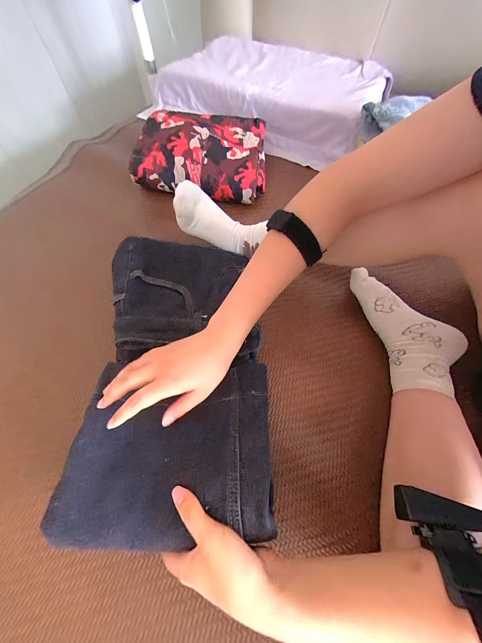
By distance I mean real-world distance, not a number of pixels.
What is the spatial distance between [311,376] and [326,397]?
1.50 inches

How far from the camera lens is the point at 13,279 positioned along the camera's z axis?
562 millimetres

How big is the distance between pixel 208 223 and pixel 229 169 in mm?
184

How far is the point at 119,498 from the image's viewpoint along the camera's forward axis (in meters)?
0.238

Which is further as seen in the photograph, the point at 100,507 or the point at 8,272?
the point at 8,272

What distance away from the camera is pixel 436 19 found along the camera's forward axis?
26.80 inches

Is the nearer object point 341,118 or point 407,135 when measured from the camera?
point 407,135

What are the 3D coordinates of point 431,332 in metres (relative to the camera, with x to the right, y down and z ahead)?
(0.308, 0.018, 0.383)

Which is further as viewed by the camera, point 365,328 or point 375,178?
point 365,328

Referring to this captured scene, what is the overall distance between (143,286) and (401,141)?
1.169 feet

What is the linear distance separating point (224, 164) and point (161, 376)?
487mm

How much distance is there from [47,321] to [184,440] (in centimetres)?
57.4

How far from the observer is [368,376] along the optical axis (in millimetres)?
385

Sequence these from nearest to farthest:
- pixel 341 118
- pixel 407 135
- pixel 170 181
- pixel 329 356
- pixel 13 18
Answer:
1. pixel 407 135
2. pixel 329 356
3. pixel 170 181
4. pixel 341 118
5. pixel 13 18

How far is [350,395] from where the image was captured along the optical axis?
0.374 m

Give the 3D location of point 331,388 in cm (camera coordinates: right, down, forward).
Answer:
(14.4, 10.6, 38.0)

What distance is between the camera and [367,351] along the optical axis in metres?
0.401

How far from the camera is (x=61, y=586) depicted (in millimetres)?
268

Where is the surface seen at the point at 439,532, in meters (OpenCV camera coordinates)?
(0.175, 0.186, 0.210)

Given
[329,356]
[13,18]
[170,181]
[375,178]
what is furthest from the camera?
[13,18]

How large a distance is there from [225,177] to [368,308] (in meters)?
0.398

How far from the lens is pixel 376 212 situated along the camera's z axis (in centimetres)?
24.9

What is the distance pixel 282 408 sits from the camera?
36.1 centimetres
